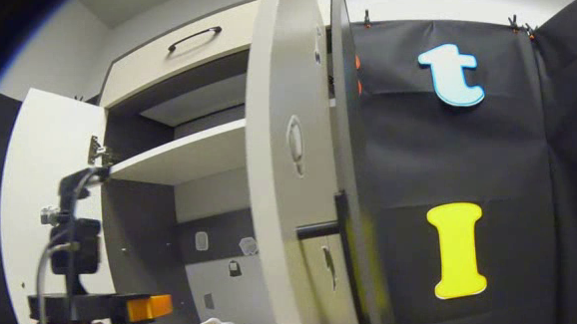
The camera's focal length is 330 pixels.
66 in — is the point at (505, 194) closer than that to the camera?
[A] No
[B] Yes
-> [B]
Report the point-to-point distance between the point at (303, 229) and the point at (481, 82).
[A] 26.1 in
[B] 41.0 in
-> [B]
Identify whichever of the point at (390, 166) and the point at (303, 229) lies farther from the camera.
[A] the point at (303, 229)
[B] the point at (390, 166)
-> [B]
